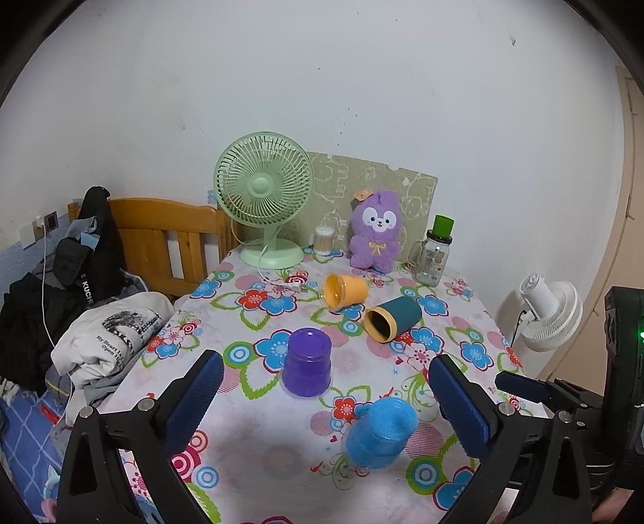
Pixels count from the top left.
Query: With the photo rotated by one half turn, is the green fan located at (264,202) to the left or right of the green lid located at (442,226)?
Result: right
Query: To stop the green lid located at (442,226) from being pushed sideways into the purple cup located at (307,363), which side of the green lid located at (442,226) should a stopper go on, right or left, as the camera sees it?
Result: left
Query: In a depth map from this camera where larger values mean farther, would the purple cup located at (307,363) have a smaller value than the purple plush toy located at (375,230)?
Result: yes
